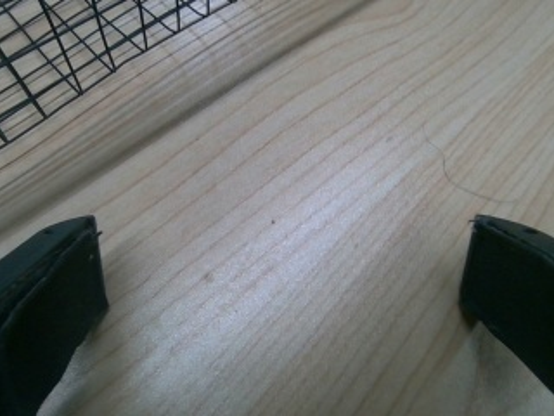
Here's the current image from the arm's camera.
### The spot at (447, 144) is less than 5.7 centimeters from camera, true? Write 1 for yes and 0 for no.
0

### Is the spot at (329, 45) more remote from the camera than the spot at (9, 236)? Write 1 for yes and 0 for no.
1

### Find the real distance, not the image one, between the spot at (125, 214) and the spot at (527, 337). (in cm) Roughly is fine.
10 centimeters

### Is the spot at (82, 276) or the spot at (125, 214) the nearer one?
The spot at (82, 276)

